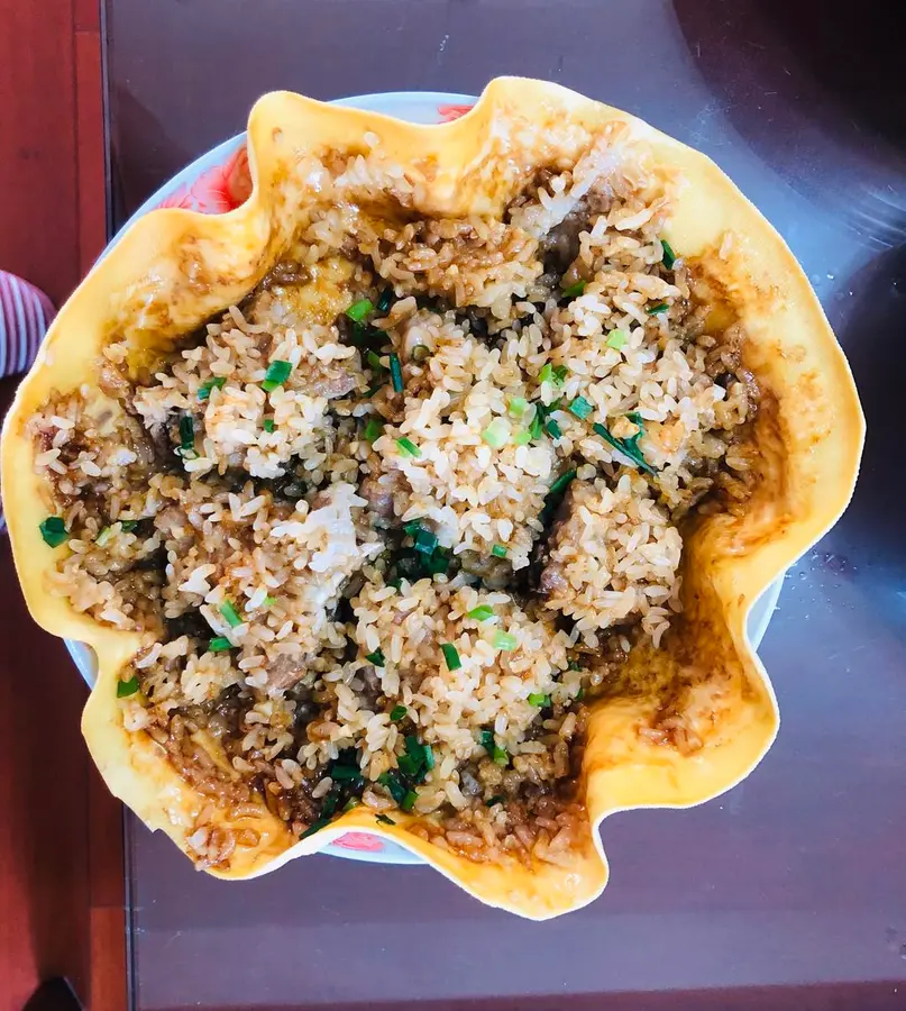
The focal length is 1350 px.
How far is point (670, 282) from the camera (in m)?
0.434
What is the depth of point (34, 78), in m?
0.546
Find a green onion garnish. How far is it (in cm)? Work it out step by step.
Pixel: (625, 448)
Edges: (594, 424), (656, 472)
Span in the image = sqrt((656 - 594)^2 + (472 - 424)^2) = 78 px
True span: about 2.5 cm
Distance = focal length * true span / span in the image = 1350 * 2.5 / 78 = 43.3 cm
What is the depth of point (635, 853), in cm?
53.6
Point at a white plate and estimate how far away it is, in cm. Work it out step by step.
Pixel: (217, 158)
Edges: (335, 102), (419, 861)
Span in the image = sqrt((419 - 335)^2 + (861 - 102)^2) = 764 px
True span: about 24.9 cm
Distance = focal length * true span / span in the image = 1350 * 24.9 / 764 = 44.0 cm
